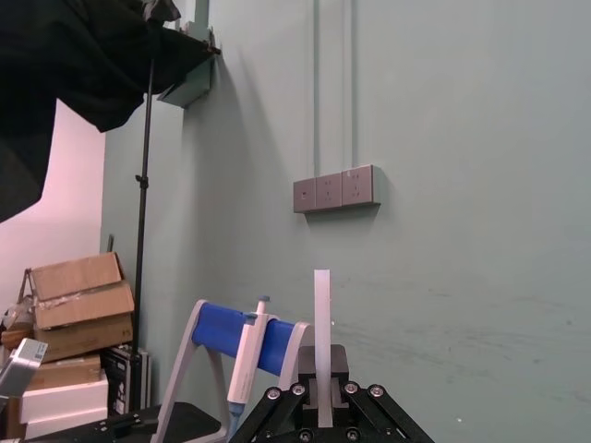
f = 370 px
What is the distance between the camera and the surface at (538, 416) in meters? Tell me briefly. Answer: 0.59 m from the camera.
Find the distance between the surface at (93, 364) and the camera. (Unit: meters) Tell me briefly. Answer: About 1.58 m.
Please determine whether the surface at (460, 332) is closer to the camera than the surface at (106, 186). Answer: Yes
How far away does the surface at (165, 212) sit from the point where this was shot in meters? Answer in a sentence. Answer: I'd estimate 1.69 m.
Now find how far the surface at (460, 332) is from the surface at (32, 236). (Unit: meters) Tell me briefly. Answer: About 2.47 m.
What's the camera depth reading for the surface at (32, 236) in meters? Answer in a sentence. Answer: It's roughly 2.21 m from the lens.
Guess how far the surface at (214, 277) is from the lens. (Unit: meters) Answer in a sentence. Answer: It's roughly 1.34 m from the lens.
